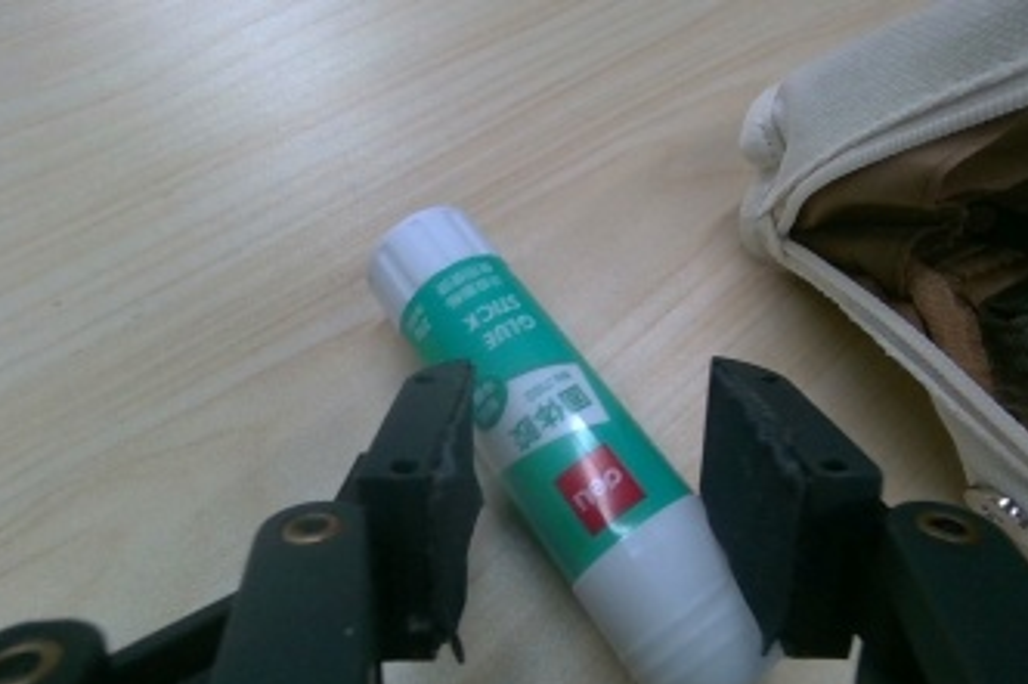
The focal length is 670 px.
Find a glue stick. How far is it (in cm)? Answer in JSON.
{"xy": [602, 496], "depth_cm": 10.2}
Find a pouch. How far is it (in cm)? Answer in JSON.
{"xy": [967, 147], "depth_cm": 9.2}
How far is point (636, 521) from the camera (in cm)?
10.1
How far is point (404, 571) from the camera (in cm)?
7.2
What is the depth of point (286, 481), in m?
0.129
